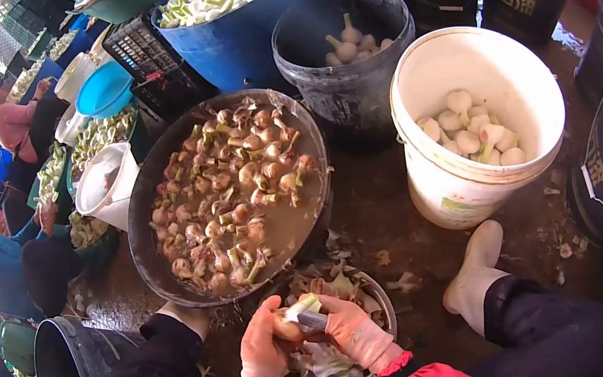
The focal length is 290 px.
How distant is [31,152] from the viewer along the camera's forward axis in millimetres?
1522

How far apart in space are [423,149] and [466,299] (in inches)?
12.26

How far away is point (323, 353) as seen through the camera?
543 mm

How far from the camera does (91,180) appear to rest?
89.0 centimetres

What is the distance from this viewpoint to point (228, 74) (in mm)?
811

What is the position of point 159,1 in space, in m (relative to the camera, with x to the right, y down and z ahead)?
(-0.526, -0.680, 0.818)

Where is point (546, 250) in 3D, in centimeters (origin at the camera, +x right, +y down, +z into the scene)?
(63.7, 17.4, 54.7)

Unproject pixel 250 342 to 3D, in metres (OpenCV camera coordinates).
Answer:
(-0.073, 0.222, 0.374)

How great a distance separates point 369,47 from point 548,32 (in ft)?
2.551

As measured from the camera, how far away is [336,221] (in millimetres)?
776

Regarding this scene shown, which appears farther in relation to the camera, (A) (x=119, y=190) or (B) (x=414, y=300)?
(A) (x=119, y=190)

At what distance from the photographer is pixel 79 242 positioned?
1011 millimetres

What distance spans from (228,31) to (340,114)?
0.376 meters

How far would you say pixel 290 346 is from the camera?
0.408 m

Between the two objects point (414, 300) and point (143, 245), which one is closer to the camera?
point (414, 300)

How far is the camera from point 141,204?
0.820 m

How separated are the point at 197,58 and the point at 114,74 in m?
0.731

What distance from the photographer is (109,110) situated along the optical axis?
1116 millimetres

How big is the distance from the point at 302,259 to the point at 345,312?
0.361 m

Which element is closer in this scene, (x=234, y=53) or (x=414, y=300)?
(x=414, y=300)

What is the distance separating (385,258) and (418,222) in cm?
12.4
